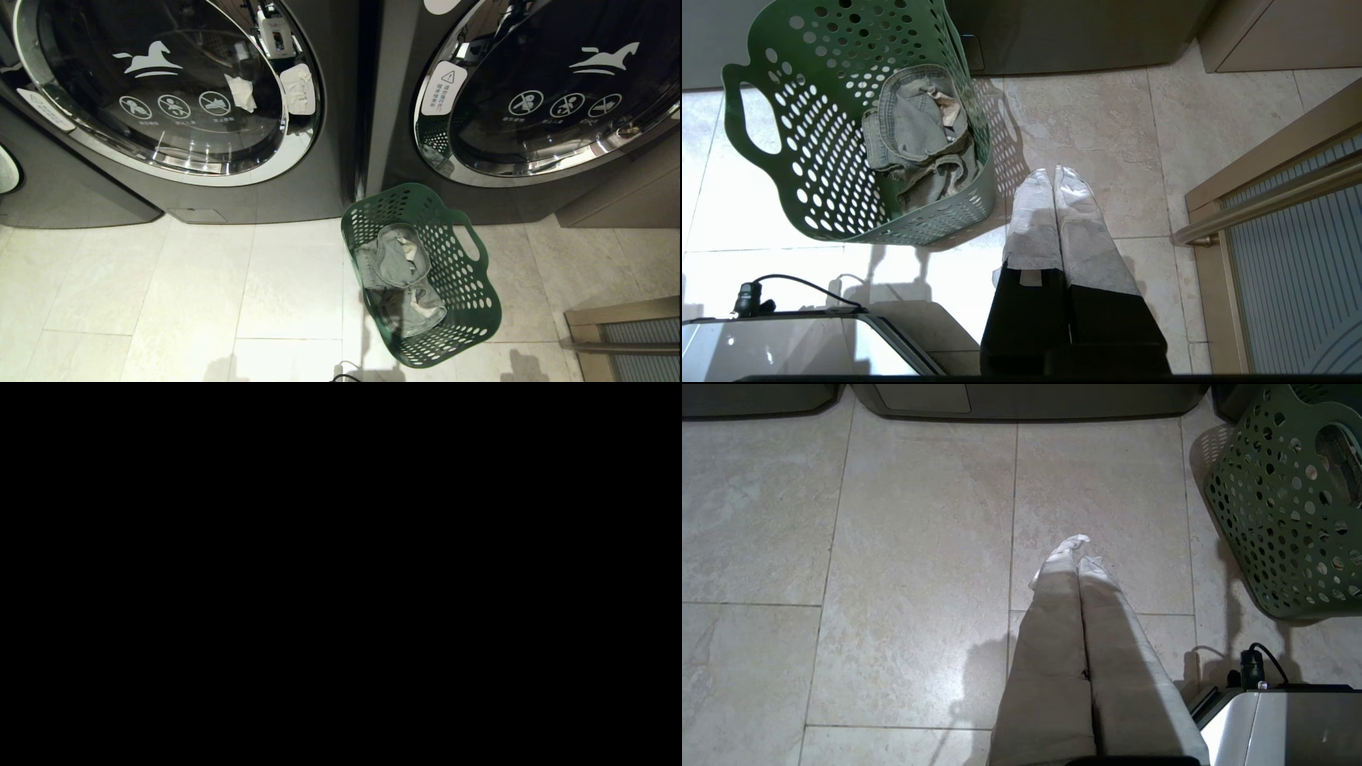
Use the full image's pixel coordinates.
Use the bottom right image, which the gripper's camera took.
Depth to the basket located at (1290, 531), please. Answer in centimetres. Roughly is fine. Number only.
55
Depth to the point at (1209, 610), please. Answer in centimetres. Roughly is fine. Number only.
70
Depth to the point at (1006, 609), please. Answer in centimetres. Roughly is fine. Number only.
71
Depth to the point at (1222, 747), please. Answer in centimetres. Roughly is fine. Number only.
44
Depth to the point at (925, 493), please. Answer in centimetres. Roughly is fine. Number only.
77
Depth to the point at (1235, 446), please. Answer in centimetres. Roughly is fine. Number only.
62
